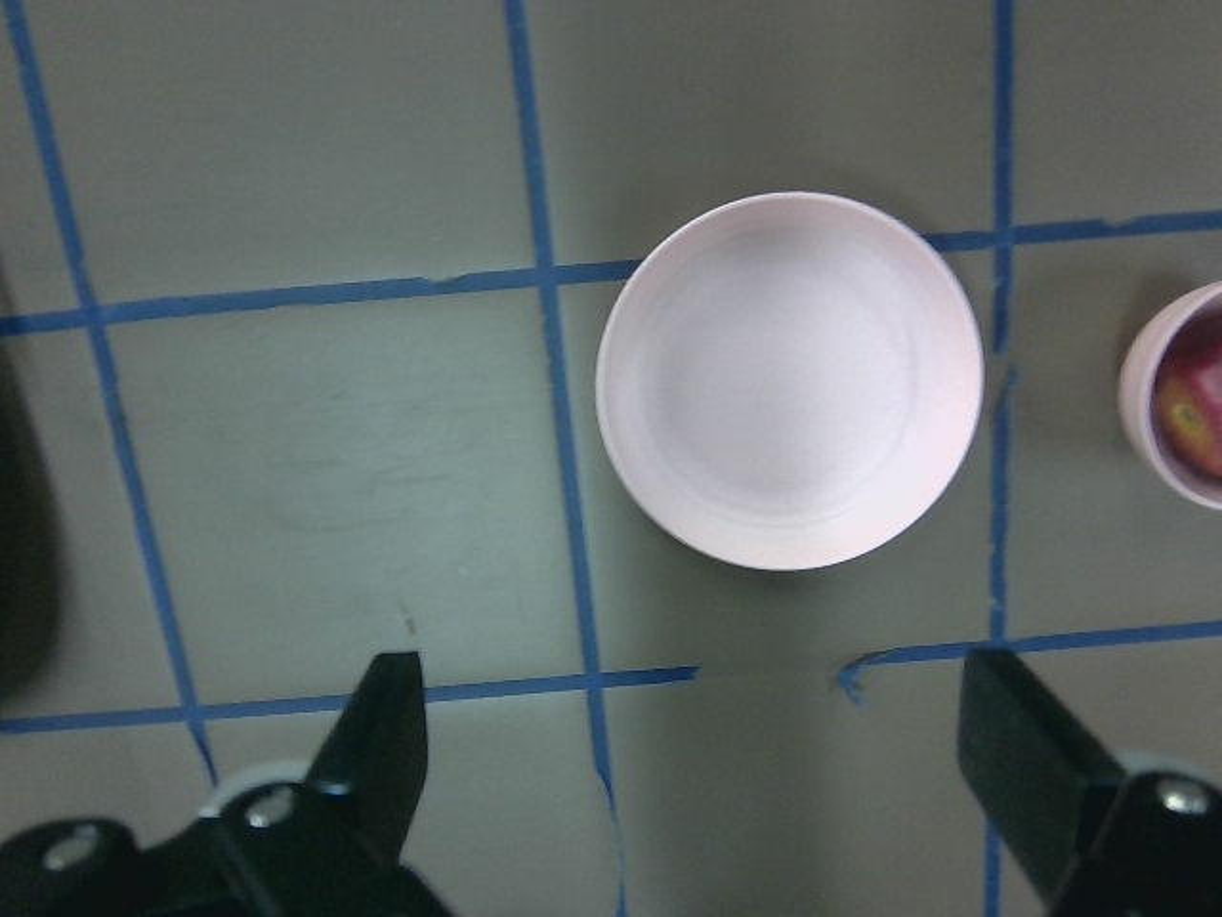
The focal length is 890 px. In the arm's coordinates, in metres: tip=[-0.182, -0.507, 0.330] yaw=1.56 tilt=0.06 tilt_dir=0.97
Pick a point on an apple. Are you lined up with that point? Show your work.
Apple: at (1190, 373)
Spot straight below the gripper: (631, 385)
Gap right in the image ≈ 0.286 m
Gap up in the image ≈ 0.004 m
Image right, in the arm's axes = (cos(yaw), sin(yaw)) = (cos(1.56), sin(1.56)) = (0.011, 1.000)
Image up, in the arm's axes = (-sin(yaw), cos(yaw)) = (-1.000, 0.011)
Move = gap right * image right + gap up * image up = 0.286 * (0.011, 1.000) + 0.004 * (-1.000, 0.011) = (-0.001, 0.286) m
Target = tip + move = (-0.182, -0.507) + (-0.001, 0.286) = (-0.183, -0.221) m
Distance to move = sqrt((-0.001)^2 + 0.286^2) = 0.286 m
Lined up (within 0.02 m)? 0.286 >= 0.02, so no
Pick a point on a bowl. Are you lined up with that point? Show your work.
Bowl: at (791, 373)
Spot straight below the gripper: (631, 385)
Gap right in the image ≈ 0.086 m
Gap up in the image ≈ 0.003 m
Image right, in the arm's axes = (cos(yaw), sin(yaw)) = (cos(1.56), sin(1.56)) = (0.011, 1.000)
Image up, in the arm's axes = (-sin(yaw), cos(yaw)) = (-1.000, 0.011)
Move = gap right * image right + gap up * image up = 0.086 * (0.011, 1.000) + 0.003 * (-1.000, 0.011) = (-0.002, 0.086) m
Target = tip + move = (-0.182, -0.507) + (-0.002, 0.086) = (-0.184, -0.421) m
Distance to move = sqrt((-0.002)^2 + 0.086^2) = 0.086 m
Lined up (within 0.02 m)? 0.086 >= 0.02, so no
